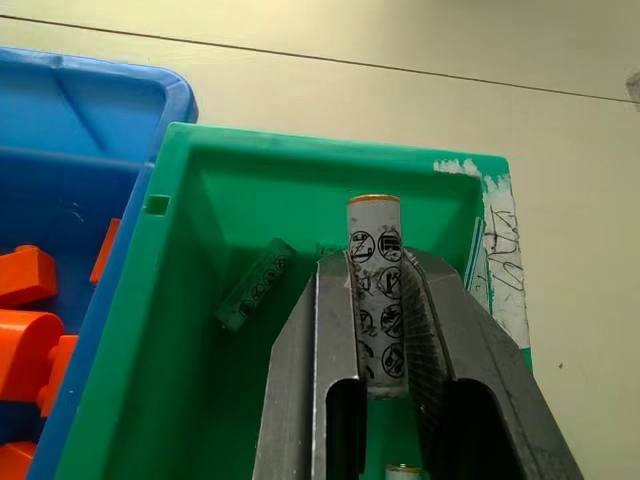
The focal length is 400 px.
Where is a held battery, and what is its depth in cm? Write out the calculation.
Pixel: (375, 291)
Opposite edges: (373, 195), (380, 398)
Apparent size = sqrt((380 - 373)**2 + (398 - 195)**2) = 203 px
True size ~ 4.6 cm
Depth = focal length * true size / apparent size = 400 * 4.6 / 203 = 9.1 cm
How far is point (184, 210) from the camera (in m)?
0.130
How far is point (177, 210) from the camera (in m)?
0.125
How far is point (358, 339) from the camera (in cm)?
6.5
